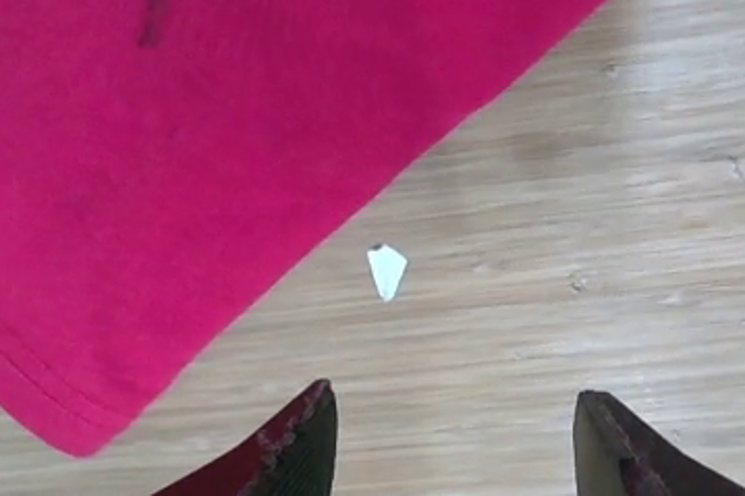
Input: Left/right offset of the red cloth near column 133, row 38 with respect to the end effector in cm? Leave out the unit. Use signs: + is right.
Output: -6.6
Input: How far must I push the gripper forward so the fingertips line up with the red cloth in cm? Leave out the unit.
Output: 6.5
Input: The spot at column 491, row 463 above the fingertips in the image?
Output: no
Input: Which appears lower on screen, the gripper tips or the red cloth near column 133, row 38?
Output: the gripper tips
